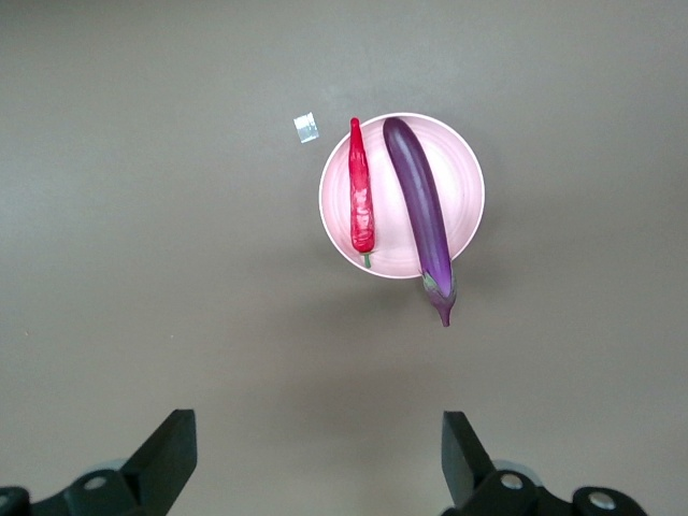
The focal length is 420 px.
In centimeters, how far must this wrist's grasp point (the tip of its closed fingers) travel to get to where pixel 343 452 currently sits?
51.0

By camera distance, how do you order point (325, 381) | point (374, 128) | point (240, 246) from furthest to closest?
point (325, 381) → point (240, 246) → point (374, 128)

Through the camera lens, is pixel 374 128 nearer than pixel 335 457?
Yes

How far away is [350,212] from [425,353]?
0.720 ft

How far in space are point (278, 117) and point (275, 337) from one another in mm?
293

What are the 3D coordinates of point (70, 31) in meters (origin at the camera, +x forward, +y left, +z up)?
(0.506, 0.339, 0.283)

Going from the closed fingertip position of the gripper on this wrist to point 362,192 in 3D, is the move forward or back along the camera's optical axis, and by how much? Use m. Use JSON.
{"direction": "forward", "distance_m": 0.332}

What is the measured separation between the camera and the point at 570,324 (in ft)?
1.796

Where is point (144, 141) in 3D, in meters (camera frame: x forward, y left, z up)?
(0.532, 0.261, 0.156)

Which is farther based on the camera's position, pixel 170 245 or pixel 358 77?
pixel 170 245

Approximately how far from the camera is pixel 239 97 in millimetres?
510

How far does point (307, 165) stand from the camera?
52.4 cm

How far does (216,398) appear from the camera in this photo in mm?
617

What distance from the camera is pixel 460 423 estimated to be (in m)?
0.137

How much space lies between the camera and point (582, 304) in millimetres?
540

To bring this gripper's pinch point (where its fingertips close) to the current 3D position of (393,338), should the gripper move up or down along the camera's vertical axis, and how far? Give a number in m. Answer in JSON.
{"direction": "down", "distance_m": 0.041}

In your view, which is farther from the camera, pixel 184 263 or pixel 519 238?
pixel 184 263

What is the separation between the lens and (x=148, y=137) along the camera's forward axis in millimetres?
530

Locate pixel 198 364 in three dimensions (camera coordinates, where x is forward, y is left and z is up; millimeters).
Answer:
(606, 217, -149)

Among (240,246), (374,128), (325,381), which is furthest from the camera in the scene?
(325,381)

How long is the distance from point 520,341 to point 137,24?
62.9 cm

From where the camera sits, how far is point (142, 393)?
626mm

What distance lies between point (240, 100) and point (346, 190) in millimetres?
171

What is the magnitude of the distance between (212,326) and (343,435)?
0.251 m

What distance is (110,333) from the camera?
1.985 ft

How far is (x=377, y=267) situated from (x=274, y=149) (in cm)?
19.7

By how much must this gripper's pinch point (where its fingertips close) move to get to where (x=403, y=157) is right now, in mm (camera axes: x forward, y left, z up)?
(302, -73, 180)
